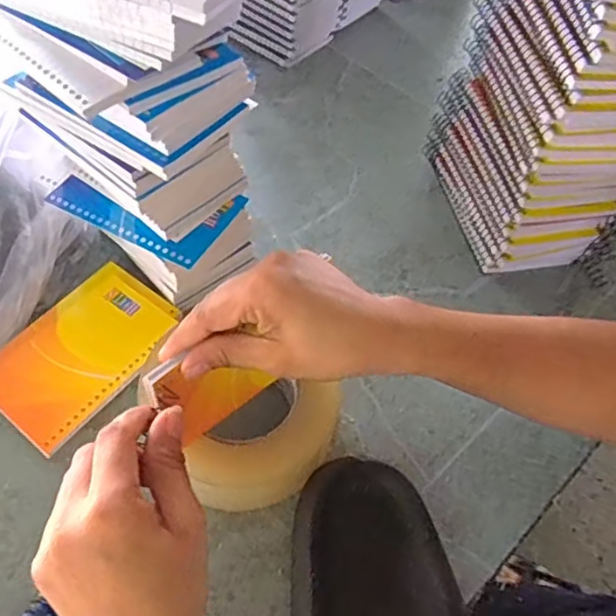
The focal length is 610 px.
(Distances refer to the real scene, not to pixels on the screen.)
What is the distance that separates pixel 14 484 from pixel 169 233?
0.650 ft

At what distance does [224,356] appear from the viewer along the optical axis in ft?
1.058

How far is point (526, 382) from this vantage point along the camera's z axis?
0.355 m

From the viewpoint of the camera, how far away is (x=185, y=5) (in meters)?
0.288

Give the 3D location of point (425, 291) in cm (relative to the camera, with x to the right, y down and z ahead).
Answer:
(9.9, -1.4, 52.8)

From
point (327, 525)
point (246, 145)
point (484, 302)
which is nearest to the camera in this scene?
point (327, 525)

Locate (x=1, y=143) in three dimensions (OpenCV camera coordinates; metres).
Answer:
(-0.220, -0.118, 0.425)

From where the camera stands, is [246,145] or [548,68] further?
[246,145]

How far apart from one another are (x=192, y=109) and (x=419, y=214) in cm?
26.3

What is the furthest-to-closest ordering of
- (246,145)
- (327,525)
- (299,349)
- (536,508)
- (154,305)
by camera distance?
(246,145) → (154,305) → (536,508) → (327,525) → (299,349)

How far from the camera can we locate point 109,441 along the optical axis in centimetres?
27.9

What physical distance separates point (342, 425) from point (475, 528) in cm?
11.0

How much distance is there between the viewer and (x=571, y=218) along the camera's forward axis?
1.606 ft

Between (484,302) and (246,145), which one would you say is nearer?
(484,302)

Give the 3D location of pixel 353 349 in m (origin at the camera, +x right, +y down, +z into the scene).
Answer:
(0.022, 0.021, 0.309)

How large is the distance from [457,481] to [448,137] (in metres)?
0.300

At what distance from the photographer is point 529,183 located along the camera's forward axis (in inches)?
17.80

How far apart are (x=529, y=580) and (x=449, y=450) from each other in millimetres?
208

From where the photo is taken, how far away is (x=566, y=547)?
1.339 m

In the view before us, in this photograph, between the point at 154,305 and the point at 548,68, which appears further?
the point at 154,305

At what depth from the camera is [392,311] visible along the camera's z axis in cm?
32.9

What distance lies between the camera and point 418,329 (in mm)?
322

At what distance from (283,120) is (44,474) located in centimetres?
41.3
